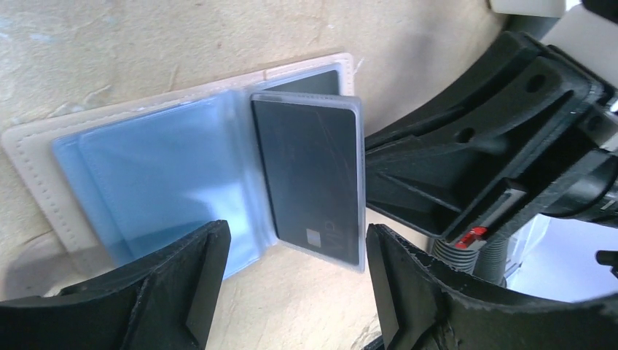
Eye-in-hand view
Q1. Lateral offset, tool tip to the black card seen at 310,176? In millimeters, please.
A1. 6 mm to the right, more or less.

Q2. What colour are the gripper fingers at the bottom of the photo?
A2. Black

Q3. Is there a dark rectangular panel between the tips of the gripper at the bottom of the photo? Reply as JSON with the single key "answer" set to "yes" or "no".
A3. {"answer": "yes"}

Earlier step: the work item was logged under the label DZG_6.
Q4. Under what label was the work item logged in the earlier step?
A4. DZG_6

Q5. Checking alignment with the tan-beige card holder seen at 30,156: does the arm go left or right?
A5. The tan-beige card holder seen at 30,156? left.

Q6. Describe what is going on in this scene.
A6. A gripper reaches in from the bottom edge, with its two fingers either side of a thin, dark rectangular panel that has a pale border. The panel stands beside a light blue flat section on a pale beige piece with a dotted edge, all resting on a light surface. Another black mechanical arm or gripper reaches in from the right.

